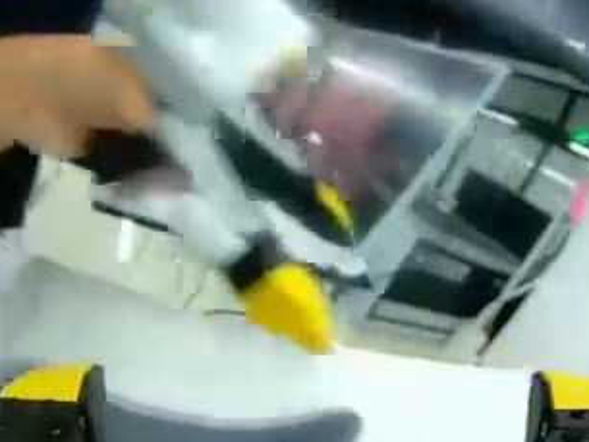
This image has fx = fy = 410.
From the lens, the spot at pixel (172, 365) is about 13.7 in away.
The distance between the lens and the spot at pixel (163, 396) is 12.1 in.
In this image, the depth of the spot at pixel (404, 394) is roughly 19.1 in.
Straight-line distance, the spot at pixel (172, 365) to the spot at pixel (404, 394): 11.9 in.
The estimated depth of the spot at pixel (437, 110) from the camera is 15.1 in.
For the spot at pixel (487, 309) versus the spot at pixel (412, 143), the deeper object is the spot at pixel (487, 309).
